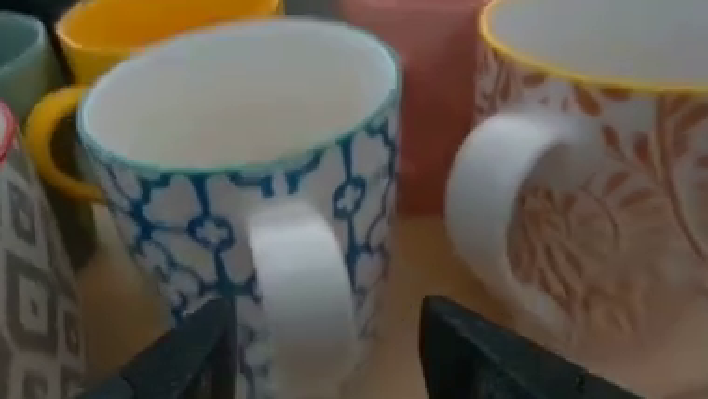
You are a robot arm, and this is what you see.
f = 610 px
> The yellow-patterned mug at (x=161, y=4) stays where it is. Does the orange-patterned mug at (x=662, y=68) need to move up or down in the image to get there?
Up.
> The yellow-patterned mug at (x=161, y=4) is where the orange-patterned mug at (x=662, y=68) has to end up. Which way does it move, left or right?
Left.
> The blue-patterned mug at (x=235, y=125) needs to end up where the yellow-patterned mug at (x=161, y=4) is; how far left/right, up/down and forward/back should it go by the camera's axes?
Left 1.5 in / up 2.5 in / forward 3.1 in.
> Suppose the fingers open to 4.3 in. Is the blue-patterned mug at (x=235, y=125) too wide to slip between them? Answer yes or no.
No.
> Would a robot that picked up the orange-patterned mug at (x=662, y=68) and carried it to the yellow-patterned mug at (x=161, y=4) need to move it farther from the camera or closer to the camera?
Farther.
